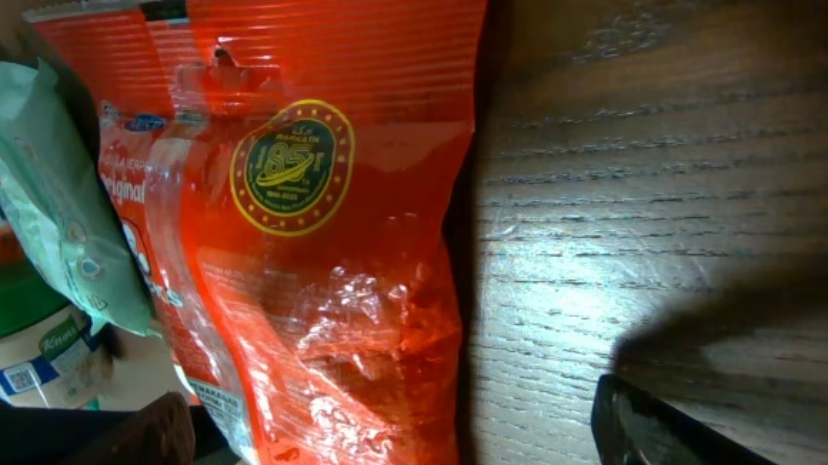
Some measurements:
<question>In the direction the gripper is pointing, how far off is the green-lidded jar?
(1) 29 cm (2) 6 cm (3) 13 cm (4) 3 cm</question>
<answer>3</answer>
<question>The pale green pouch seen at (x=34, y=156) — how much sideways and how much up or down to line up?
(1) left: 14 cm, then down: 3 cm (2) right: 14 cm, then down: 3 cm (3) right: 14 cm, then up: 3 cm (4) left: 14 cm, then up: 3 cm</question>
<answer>4</answer>
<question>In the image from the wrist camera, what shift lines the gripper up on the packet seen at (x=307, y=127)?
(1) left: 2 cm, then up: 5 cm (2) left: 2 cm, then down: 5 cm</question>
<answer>1</answer>
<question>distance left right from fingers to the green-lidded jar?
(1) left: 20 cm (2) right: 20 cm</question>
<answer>1</answer>
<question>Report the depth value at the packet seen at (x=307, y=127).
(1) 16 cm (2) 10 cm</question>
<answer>2</answer>
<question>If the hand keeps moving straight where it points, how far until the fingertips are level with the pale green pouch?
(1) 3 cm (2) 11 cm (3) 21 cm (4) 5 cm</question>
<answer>2</answer>
